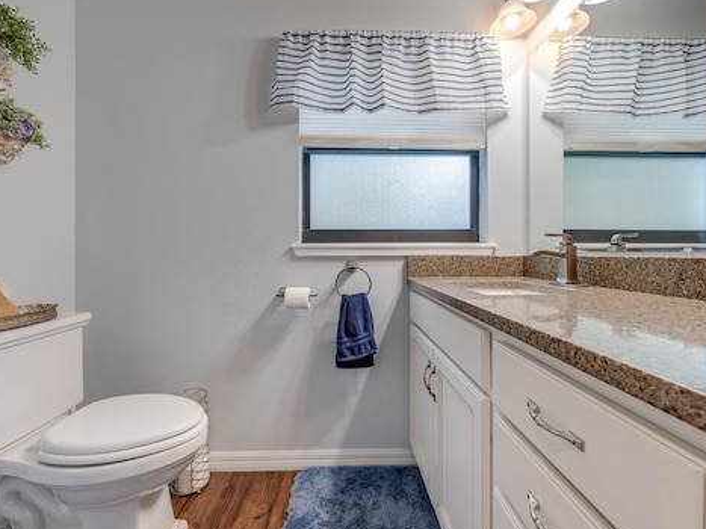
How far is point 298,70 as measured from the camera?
58.6 inches

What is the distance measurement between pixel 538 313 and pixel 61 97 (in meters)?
1.94

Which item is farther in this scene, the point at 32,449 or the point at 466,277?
the point at 466,277

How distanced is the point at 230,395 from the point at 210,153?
1.07 m

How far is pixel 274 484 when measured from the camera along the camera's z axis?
1.50 meters

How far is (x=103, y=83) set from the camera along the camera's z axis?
5.09ft

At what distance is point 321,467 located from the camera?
62.5 inches

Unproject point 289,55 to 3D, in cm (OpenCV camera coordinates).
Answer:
(-27, -89, 150)

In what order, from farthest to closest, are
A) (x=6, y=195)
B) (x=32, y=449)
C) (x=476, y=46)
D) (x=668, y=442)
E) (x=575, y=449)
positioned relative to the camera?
(x=476, y=46) → (x=6, y=195) → (x=32, y=449) → (x=575, y=449) → (x=668, y=442)

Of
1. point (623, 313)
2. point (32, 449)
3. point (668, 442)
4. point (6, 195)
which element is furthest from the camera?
point (6, 195)

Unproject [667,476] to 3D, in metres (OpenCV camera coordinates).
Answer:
(0.32, 0.22, 0.37)

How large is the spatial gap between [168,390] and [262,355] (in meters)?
0.43

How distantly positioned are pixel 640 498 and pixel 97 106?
2070 millimetres

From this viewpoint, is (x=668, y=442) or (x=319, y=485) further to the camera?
(x=319, y=485)

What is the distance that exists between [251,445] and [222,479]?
164mm

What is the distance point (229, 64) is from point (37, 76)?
72 cm

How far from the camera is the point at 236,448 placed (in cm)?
160

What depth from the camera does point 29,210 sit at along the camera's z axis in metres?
1.36

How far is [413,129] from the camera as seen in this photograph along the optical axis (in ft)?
5.35

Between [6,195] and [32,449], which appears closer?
[32,449]

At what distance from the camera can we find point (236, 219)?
5.18ft

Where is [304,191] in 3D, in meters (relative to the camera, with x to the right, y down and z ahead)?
(-0.23, -0.35, 1.70)

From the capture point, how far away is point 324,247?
5.14ft
